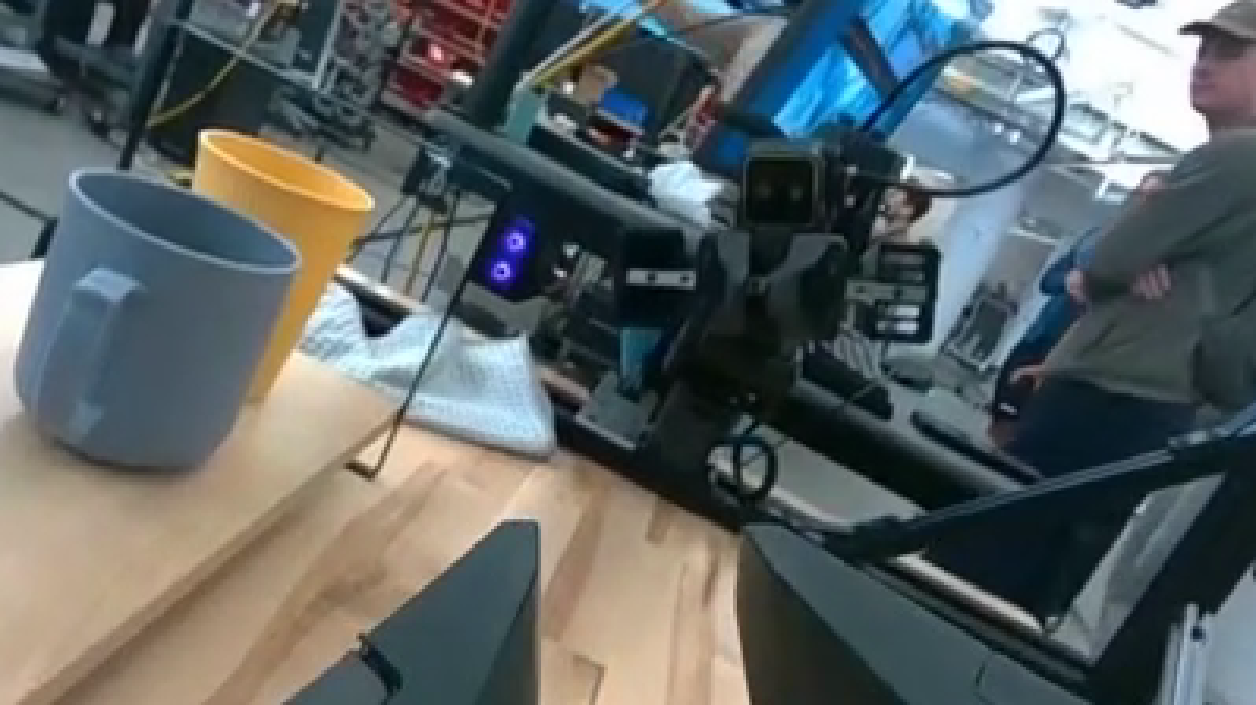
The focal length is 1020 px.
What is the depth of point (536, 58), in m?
1.148
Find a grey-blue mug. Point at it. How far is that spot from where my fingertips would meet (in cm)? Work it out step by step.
Where the fingertips would meet: pixel (644, 566), depth ≈ 11.0 cm
Grey-blue mug: pixel (168, 278), depth ≈ 33.5 cm
Ahead = object depth − fingertip depth = 33.5 − 11.0 = 22.5 cm
Right of the fingertips ≈ -13.6 cm
Down from the fingertips ≈ -5.5 cm
Distance = √(ahead² + right² + down²) = √(22.5² + (-13.6)² + (-5.5)²) = 26.9 cm
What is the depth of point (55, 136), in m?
3.161
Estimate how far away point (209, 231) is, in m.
0.405
